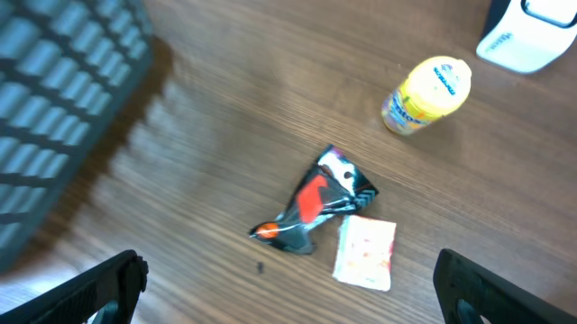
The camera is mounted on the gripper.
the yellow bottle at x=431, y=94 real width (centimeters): 5.5
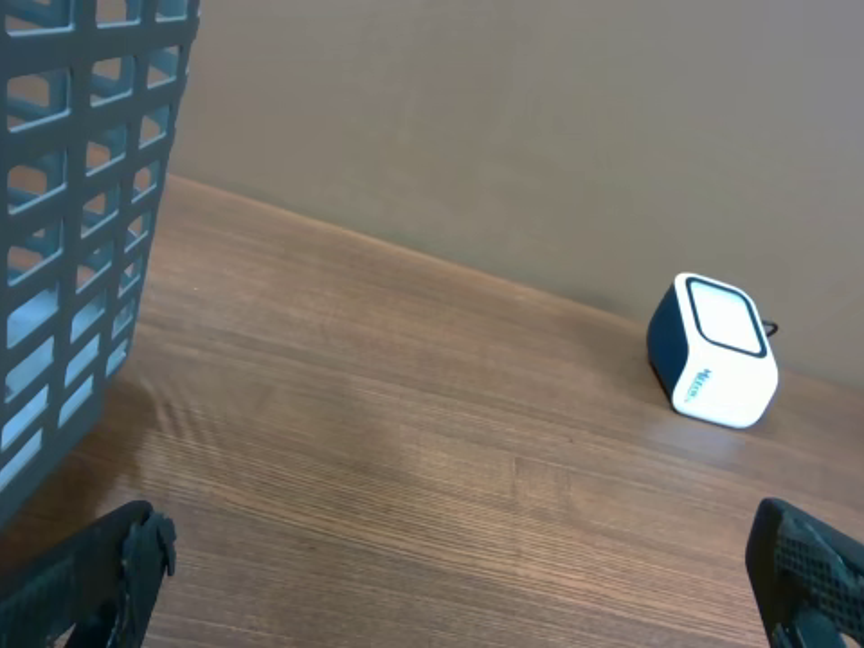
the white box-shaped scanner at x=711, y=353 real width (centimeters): 11.9
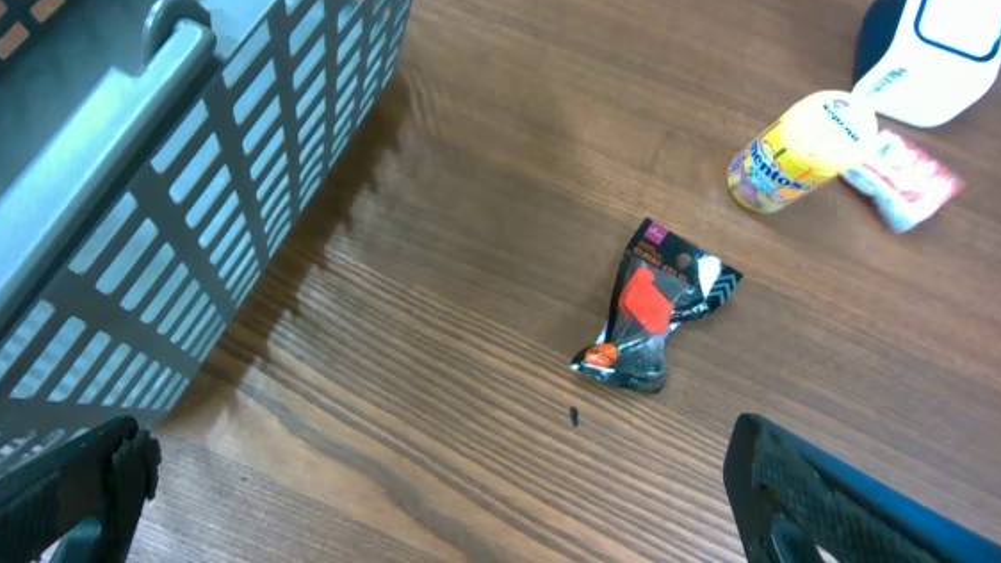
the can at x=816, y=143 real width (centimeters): 5.3
